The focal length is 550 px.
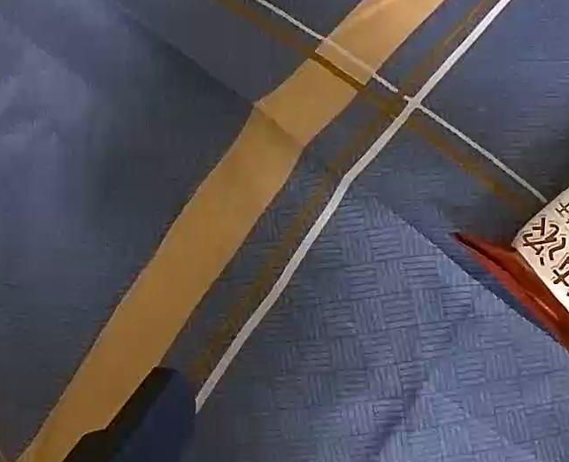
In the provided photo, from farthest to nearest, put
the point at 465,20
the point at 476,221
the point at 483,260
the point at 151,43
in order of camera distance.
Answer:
the point at 151,43 > the point at 465,20 > the point at 476,221 > the point at 483,260

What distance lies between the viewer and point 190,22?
22.3 cm

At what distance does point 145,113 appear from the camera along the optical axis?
0.21 metres

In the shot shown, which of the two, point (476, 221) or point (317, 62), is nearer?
point (476, 221)

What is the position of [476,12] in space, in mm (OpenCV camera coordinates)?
(76, -91, 203)

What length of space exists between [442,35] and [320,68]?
5.1cm

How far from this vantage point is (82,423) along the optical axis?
0.18 meters

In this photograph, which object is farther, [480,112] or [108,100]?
[108,100]

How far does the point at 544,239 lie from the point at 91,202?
0.17 metres

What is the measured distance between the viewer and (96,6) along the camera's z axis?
0.24m

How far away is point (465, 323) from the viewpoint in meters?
0.17

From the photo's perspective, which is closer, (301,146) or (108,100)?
(301,146)

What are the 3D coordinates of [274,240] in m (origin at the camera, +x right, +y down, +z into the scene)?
(-0.003, 0.003, 0.191)

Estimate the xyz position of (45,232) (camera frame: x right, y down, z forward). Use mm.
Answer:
(-99, 1, 208)

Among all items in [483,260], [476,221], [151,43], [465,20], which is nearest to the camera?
[483,260]

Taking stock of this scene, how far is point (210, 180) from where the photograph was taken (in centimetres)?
20.1

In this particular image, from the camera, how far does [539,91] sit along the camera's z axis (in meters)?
0.19

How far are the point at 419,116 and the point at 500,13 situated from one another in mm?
62

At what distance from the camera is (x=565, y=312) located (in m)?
0.15

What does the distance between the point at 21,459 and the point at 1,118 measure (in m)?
0.15

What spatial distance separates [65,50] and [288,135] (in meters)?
0.12

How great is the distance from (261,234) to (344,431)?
0.07 meters

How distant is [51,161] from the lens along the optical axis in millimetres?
216
